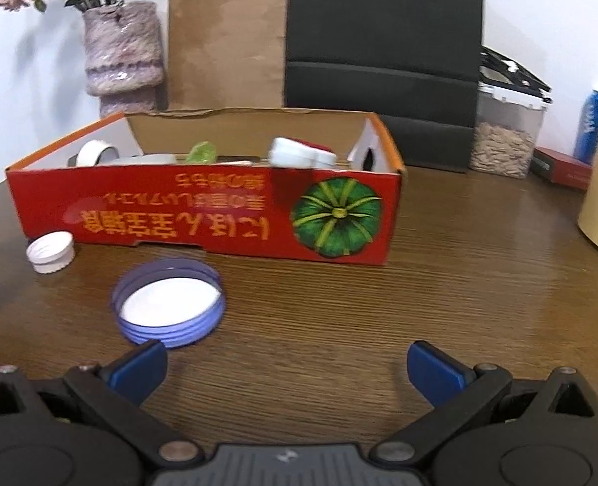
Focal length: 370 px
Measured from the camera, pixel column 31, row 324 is 186 mm away.
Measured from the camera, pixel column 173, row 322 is 191 mm away.
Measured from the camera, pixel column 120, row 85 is 472 mm away.
